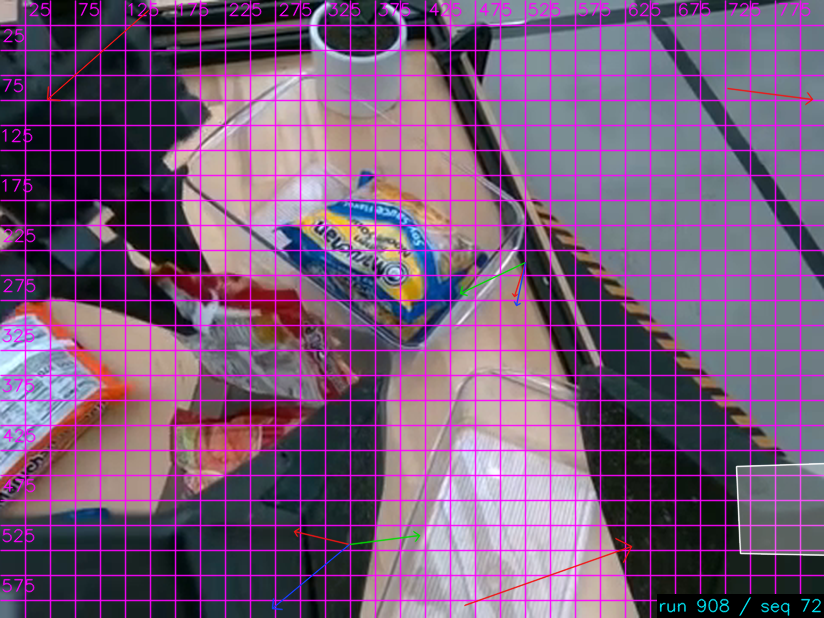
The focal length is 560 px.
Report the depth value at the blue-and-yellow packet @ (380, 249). 0.427 m
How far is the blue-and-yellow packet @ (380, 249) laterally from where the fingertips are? 0.049 m to the left
